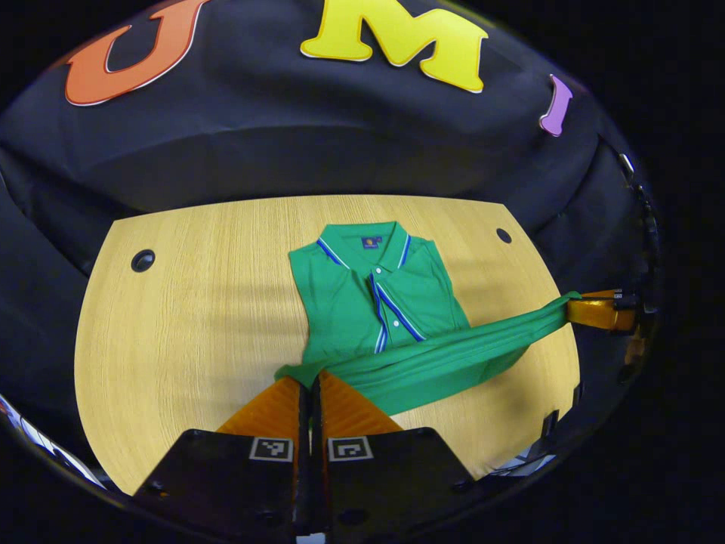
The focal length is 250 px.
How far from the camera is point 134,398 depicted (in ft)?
0.61

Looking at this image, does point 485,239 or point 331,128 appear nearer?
point 331,128

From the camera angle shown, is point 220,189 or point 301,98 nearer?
point 301,98

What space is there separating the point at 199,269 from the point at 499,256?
0.62m

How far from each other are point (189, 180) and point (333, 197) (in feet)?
0.95

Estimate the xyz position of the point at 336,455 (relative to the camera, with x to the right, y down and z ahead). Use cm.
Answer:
(-0.4, 7.1, 5.9)

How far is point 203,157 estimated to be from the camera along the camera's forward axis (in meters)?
0.30

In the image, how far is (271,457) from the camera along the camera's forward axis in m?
0.05

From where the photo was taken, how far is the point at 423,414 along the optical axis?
11.09 inches

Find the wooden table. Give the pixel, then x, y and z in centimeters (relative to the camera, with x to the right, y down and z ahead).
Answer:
(186, 325), at (-25.6, 9.1, 28.1)

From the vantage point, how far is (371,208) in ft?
1.62

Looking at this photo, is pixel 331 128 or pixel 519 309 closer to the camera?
pixel 331 128

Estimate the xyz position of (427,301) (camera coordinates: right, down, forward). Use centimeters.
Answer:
(10.8, 5.4, 38.1)

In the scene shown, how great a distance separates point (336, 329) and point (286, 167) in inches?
12.75

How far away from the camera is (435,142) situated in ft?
1.34

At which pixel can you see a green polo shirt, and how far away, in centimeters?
(383, 290), 36.2 centimeters

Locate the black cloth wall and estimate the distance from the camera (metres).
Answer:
(285,143), 0.338 metres

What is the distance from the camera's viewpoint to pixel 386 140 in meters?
0.38

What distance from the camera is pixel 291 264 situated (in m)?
0.37

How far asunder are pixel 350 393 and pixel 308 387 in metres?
0.03
